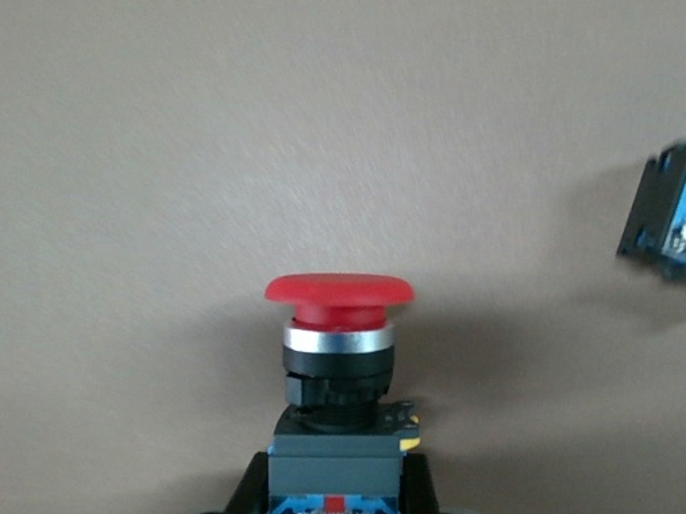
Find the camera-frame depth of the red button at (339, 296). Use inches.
5.2 in

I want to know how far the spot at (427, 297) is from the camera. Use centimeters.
16.0 cm

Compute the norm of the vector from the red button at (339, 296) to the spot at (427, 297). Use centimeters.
3.8 cm

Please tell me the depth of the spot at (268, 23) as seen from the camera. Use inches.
6.5 in

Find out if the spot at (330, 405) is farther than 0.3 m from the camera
no

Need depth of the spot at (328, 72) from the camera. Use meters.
0.164 m

